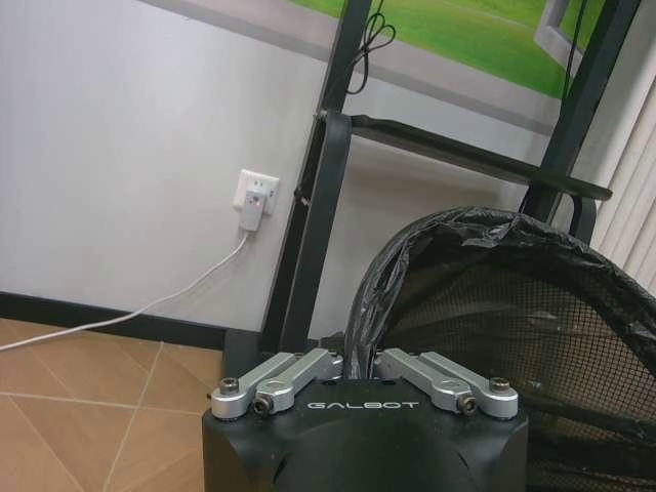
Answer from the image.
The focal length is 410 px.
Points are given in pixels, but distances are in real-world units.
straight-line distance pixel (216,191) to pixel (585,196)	72.3cm
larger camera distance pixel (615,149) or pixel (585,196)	Pixel (615,149)
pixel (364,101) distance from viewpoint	86.8cm
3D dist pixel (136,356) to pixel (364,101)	73.2cm
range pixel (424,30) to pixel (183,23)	48.6cm
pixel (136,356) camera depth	85.9cm
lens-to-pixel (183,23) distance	76.4cm
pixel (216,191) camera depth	86.4cm
